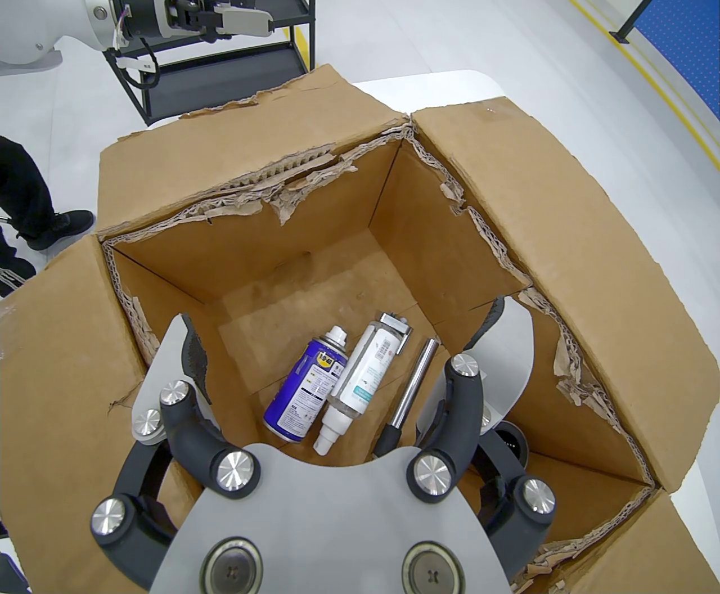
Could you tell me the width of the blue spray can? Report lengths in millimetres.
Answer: I'd estimate 42mm.
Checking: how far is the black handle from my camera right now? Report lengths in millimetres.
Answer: I'd estimate 291mm.
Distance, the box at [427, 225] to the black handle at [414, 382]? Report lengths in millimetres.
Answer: I'd say 166mm.
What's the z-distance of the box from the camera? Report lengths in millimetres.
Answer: It's roughly 248mm from the lens.
